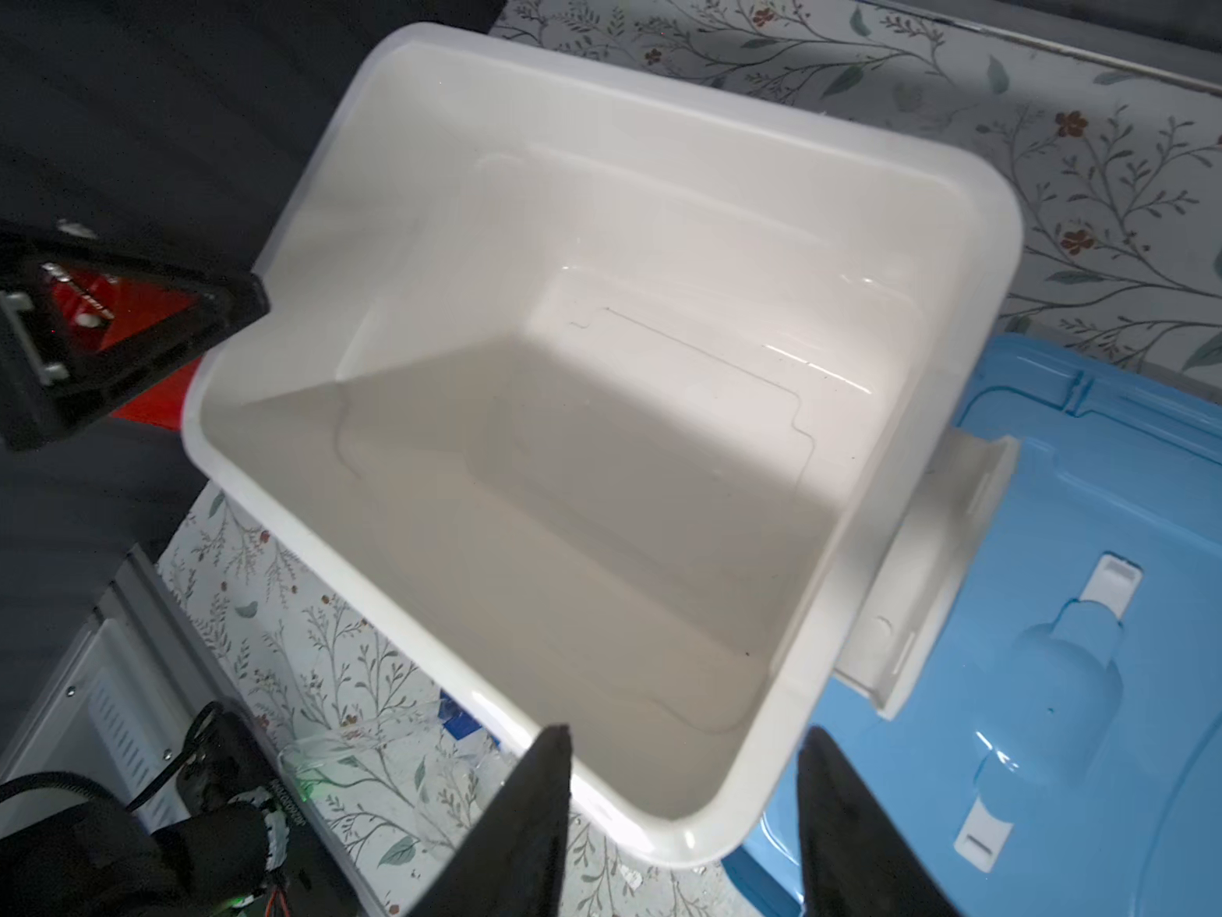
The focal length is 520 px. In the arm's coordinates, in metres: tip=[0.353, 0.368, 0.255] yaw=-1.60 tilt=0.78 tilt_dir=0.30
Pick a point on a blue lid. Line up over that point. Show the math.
Blue lid: at (1202, 752)
Going straight down, the gripper lands at: (750, 692)
Gap right in the picture ~ 0.188 m
Gap up in the picture ~ -0.040 m
Picture right, in the arm's axes = (cos(yaw), sin(yaw)) = (cos(-1.60), sin(-1.60)) = (-0.029, -1.000)
Picture up, in the arm's axes = (-sin(yaw), cos(yaw)) = (1.000, -0.029)
Move = gap right * picture right + gap up * picture up = 0.188 * (-0.029, -1.000) + (-0.040) * (1.000, -0.029) = (-0.045, -0.187) m
Target = tip + move = (0.353, 0.368) + (-0.045, -0.187) = (0.308, 0.181) m
Distance to move = sqrt((-0.045)**2 + (-0.187)**2) = 0.192 m
Lined up to begin with (within 0.02 m)? 0.192 >= 0.02, so no
